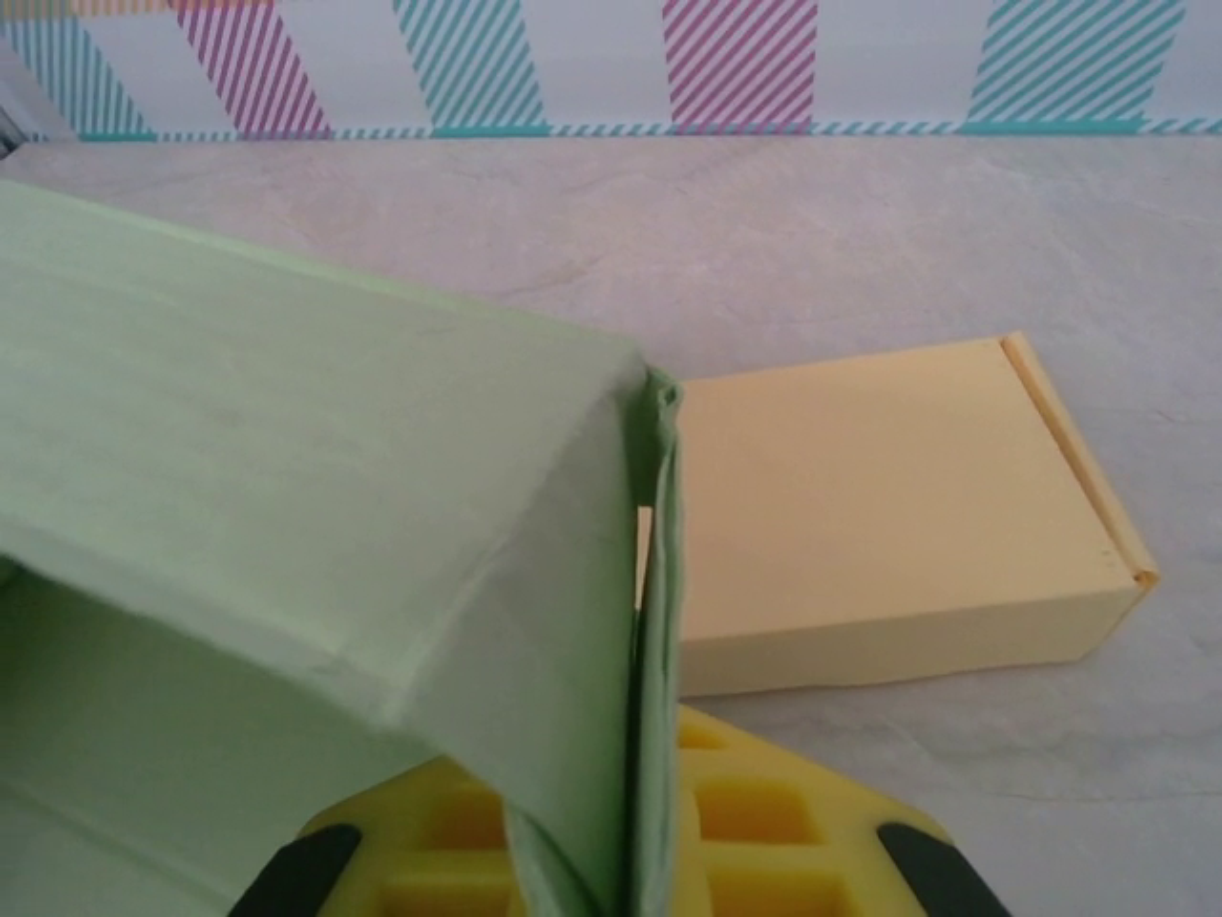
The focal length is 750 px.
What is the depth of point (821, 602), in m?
0.211
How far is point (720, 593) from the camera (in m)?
0.217
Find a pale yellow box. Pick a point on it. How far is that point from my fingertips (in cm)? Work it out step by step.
Where the fingertips would meet: at (614, 744), depth ~ 9.3 cm
Pale yellow box: at (905, 514), depth ~ 22.3 cm
Forward = object depth - fingertip depth = 22.3 - 9.3 = 13.0 cm
Right of the fingertips ~ 8.9 cm
Down from the fingertips ~ -1.9 cm
Distance = sqrt(forward**2 + right**2 + down**2) = sqrt(13.0**2 + 8.9**2 + (-1.9)**2) = 15.9 cm
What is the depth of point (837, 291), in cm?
35.0
